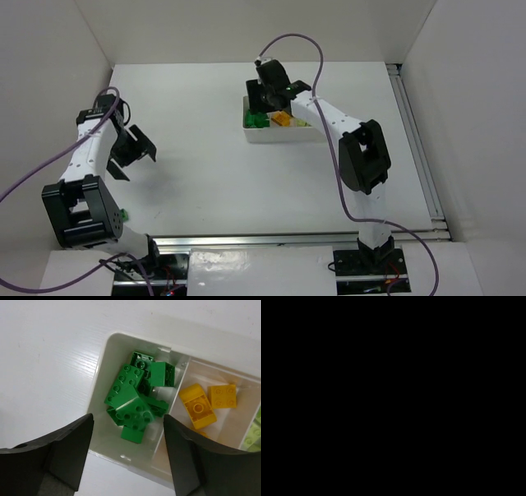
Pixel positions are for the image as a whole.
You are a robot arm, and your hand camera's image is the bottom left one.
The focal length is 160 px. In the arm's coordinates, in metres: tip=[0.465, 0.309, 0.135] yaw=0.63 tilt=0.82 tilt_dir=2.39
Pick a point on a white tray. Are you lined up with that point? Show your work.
White tray: at (102, 361)
Where the gripper would land if lowered straight down: (138, 408)
Gap right in the image ≈ -0.033 m
Gap up in the image ≈ 0.055 m
Image right, in the arm's axes = (cos(yaw), sin(yaw)) = (cos(0.63), sin(0.63)) = (0.808, 0.589)
Image up, in the arm's axes = (-sin(yaw), cos(yaw)) = (-0.589, 0.808)
Move = gap right * image right + gap up * image up = -0.033 * (0.808, 0.589) + 0.055 * (-0.589, 0.808) = (-0.059, 0.025) m
Target = tip + move = (0.465, 0.309) + (-0.059, 0.025) = (0.406, 0.334) m
Distance to move = sqrt((-0.059)^2 + 0.025^2) = 0.064 m
Lined up (within 0.02 m)? 0.064 >= 0.02, so no
